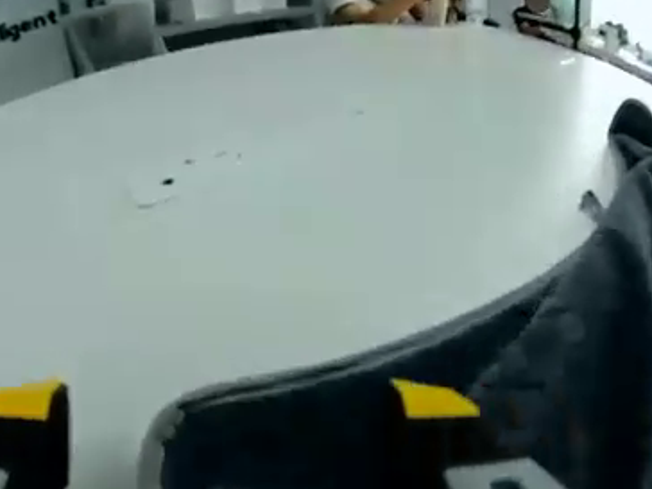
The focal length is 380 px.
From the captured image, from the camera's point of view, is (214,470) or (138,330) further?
(138,330)

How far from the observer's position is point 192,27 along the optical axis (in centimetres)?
166.4

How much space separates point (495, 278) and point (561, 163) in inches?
8.54

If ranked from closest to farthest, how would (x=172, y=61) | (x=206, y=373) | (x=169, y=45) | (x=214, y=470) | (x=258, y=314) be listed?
(x=214, y=470)
(x=206, y=373)
(x=258, y=314)
(x=172, y=61)
(x=169, y=45)

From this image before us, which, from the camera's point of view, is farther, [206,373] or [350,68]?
[350,68]

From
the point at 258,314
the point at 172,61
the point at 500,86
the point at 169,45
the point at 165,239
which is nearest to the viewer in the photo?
the point at 258,314

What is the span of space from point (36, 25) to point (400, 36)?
2042 millimetres

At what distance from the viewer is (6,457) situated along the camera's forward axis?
0.168 feet

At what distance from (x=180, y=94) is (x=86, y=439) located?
0.460 m

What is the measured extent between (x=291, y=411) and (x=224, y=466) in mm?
31

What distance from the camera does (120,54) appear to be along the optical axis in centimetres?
105.9

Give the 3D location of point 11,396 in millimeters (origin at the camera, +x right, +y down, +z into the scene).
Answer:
(-84, 46, 72)

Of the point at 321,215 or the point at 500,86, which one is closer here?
the point at 321,215

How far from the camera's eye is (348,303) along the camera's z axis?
191mm

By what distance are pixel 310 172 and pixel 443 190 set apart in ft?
0.345

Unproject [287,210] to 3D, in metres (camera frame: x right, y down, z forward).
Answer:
(-0.026, -0.023, 0.252)

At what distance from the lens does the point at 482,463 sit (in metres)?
0.078

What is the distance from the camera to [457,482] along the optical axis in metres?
0.074

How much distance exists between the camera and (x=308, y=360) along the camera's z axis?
0.538 feet

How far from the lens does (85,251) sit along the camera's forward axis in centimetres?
20.8

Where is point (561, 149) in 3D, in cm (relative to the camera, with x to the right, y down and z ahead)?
(27.7, -9.8, 36.0)

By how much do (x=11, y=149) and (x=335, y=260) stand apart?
43.2cm

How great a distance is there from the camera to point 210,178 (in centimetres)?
28.1
